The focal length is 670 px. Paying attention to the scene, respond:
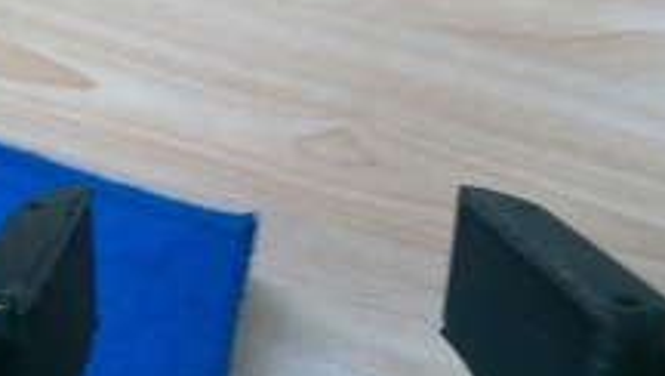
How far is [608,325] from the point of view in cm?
7.3

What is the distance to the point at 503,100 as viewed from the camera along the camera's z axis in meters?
0.19

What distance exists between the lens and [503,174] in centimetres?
17.7

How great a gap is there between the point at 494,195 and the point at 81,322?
2.43 inches

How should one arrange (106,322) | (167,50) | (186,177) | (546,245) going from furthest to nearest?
(167,50)
(186,177)
(106,322)
(546,245)

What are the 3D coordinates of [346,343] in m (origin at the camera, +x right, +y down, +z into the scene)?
(0.002, 0.035, 0.153)

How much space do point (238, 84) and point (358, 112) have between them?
0.114 ft

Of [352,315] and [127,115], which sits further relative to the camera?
[127,115]

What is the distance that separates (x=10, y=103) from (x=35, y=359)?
13.9 cm

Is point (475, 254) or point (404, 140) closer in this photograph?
point (475, 254)

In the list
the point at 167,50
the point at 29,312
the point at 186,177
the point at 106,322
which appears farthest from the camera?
the point at 167,50

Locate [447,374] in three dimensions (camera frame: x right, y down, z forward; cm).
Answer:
(2.4, 4.0, 15.1)

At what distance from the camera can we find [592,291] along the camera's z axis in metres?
0.08

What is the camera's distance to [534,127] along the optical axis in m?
0.18

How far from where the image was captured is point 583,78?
0.630 ft

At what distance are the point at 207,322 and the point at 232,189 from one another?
0.04 meters

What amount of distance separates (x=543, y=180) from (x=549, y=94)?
0.089 ft

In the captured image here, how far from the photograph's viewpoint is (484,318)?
98 mm

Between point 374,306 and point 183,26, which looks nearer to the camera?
point 374,306

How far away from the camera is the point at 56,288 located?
0.08 metres

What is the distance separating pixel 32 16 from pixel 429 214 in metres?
0.14

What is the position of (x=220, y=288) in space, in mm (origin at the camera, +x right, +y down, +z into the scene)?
(-27, 24, 156)

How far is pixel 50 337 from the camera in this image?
0.07 meters
